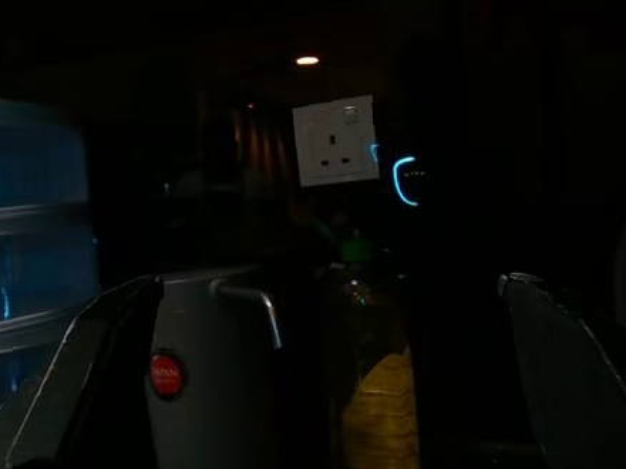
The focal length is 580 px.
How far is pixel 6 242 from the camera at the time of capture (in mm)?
560

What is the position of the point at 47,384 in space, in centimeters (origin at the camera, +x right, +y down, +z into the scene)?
(-3.3, 1.9, 7.1)

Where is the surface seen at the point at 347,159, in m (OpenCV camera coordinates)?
(0.037, -0.081, 0.609)

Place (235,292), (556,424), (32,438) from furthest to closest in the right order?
(235,292)
(556,424)
(32,438)

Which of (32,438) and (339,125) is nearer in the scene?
(32,438)

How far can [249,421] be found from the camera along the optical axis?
0.526 metres

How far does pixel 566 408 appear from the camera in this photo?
8.7 centimetres

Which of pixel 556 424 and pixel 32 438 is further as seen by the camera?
pixel 556 424

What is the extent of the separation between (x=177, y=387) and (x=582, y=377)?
0.480m

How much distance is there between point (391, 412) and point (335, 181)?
23.5 centimetres

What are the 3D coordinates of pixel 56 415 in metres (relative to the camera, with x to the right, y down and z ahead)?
(-0.030, 0.021, 0.068)

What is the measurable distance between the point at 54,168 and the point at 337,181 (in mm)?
304

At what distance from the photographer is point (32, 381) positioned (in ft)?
0.236

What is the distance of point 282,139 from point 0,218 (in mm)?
293

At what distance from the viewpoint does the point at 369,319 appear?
523 millimetres

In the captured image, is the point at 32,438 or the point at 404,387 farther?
the point at 404,387

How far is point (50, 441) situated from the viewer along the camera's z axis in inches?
2.59

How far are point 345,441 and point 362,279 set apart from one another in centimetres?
14.6

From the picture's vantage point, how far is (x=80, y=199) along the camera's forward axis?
62.7 cm

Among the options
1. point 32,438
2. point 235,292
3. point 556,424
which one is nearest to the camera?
point 32,438

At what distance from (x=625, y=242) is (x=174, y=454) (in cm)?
43.6

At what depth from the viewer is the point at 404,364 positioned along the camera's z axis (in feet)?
1.734

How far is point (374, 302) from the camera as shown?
1.713 feet
